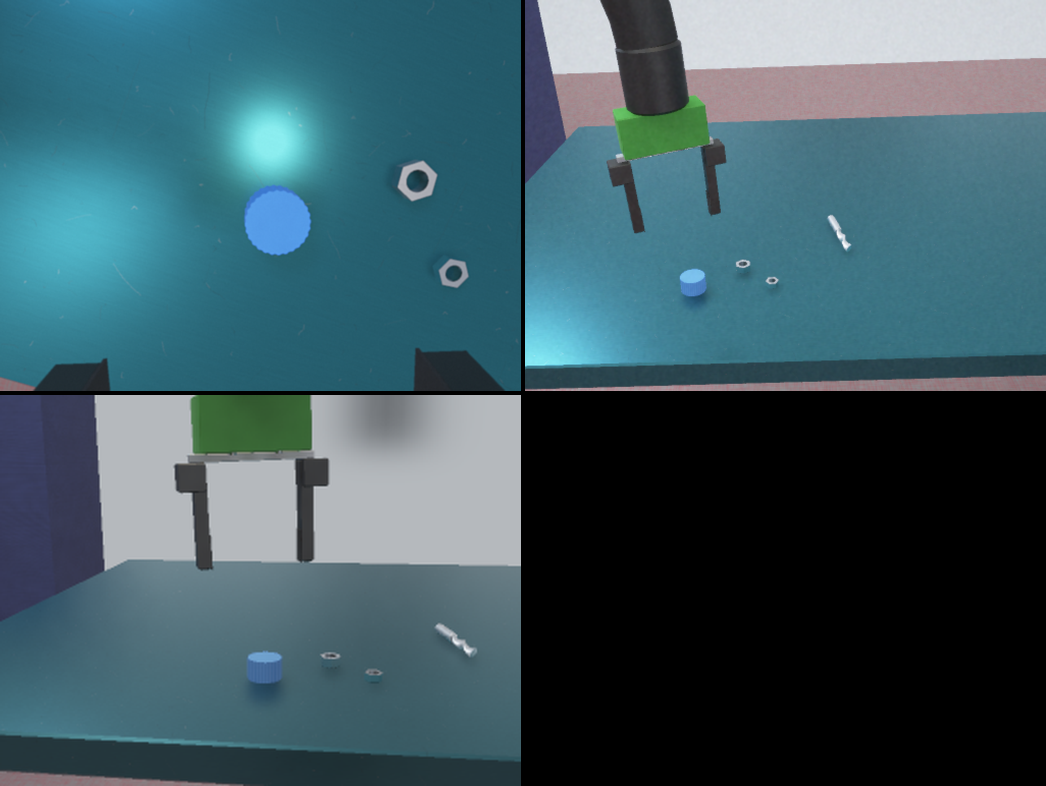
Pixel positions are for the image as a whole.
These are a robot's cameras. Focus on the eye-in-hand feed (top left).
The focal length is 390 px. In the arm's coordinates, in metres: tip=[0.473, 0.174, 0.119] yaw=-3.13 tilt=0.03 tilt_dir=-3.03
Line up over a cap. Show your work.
Cap: pixel (277, 220)
Spot straight below the gripper: (251, 250)
Gap right in the image ~ 0.011 m
Gap up in the image ~ 0.018 m
Image right, in the arm's axes = (cos(yaw), sin(yaw)) = (cos(-3.13), sin(-3.13)) = (-1.000, -0.012)
Image up, in the arm's axes = (-sin(yaw), cos(yaw)) = (0.012, -1.000)
Move = gap right * image right + gap up * image up = 0.011 * (-1.000, -0.012) + 0.018 * (0.012, -1.000) = (-0.011, -0.018) m
Target = tip + move = (0.473, 0.174) + (-0.011, -0.018) = (0.462, 0.156) m
Distance to move = sqrt((-0.011)**2 + (-0.018)**2) = 0.021 m
Lined up before moving (within 0.02 m)? 0.021 >= 0.02, so no
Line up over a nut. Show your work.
Nut: pixel (423, 183)
Spot straight below the gripper: (251, 250)
Gap right in the image ~ 0.080 m
Gap up in the image ~ 0.029 m
Image right, in the arm's axes = (cos(yaw), sin(yaw)) = (cos(-3.13), sin(-3.13)) = (-1.000, -0.012)
Image up, in the arm's axes = (-sin(yaw), cos(yaw)) = (0.012, -1.000)
Move = gap right * image right + gap up * image up = 0.080 * (-1.000, -0.012) + 0.029 * (0.012, -1.000) = (-0.080, -0.030) m
Target = tip + move = (0.473, 0.174) + (-0.080, -0.030) = (0.393, 0.144) m
Distance to move = sqrt((-0.080)**2 + (-0.030)**2) = 0.085 m
Lined up before moving (within 0.02 m)? 0.085 >= 0.02, so no
